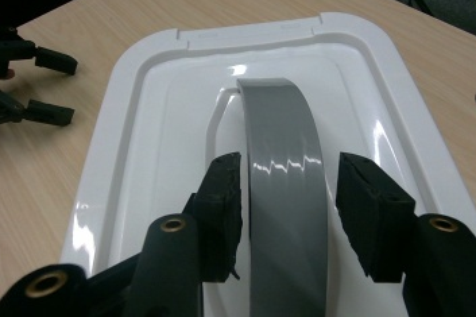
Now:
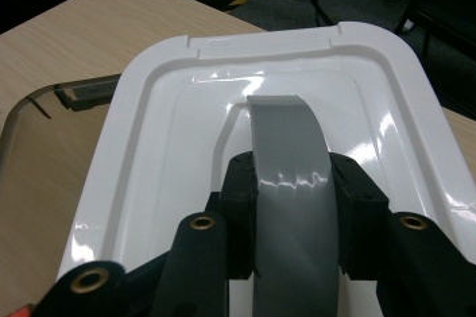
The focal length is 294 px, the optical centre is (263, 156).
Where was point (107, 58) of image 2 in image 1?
[204, 20]
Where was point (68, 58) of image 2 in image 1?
[162, 17]
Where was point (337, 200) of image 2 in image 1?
on the gripper
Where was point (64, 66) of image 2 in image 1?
[157, 26]
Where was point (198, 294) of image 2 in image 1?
on the gripper
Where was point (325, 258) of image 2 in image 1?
moved
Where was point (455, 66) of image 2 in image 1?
out of view
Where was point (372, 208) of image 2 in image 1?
on the gripper
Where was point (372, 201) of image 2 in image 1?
on the gripper
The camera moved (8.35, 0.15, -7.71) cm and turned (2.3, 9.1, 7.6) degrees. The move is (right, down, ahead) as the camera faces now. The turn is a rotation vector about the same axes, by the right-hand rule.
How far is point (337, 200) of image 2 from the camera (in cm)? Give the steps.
Match in image 1: it moves with the camera, so can't triangulate
Depth: about 8.4 cm
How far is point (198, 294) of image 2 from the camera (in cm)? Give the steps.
Match in image 1: it moves with the camera, so can't triangulate
Depth: about 5.0 cm
